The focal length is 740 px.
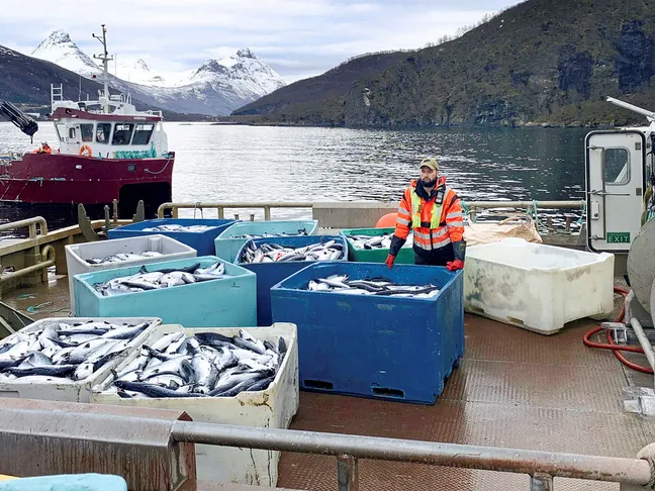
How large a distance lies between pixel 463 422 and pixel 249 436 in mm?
2956

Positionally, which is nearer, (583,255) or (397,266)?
(397,266)

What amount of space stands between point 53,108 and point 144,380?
105 feet

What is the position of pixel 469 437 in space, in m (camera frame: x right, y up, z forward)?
(0.96, -1.30, 5.03)

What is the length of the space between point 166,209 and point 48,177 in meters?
24.5

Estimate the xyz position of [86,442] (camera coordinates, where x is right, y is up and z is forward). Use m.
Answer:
(-0.96, -0.79, 2.95)

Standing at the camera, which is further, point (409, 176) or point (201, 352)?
point (409, 176)

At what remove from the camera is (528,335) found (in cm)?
739

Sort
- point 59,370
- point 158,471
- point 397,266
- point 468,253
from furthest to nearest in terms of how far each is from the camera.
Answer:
point 468,253 → point 397,266 → point 59,370 → point 158,471

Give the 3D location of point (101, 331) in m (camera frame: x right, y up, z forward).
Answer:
(-1.65, -0.63, 5.41)

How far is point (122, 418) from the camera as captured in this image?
2.97 meters

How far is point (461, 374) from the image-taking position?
20.7 ft

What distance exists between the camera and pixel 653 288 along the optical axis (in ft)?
18.1

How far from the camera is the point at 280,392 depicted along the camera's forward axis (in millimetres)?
4527

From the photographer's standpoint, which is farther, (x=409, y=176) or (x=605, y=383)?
(x=409, y=176)

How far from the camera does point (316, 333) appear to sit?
18.9 feet

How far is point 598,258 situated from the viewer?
779 centimetres

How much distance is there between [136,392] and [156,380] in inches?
7.4

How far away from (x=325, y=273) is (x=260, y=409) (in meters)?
2.71

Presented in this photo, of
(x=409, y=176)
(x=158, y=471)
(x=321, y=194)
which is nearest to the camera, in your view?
(x=158, y=471)

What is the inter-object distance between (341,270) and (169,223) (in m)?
4.07

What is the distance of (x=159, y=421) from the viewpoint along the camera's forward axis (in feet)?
9.60

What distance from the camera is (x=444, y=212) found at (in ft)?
22.5
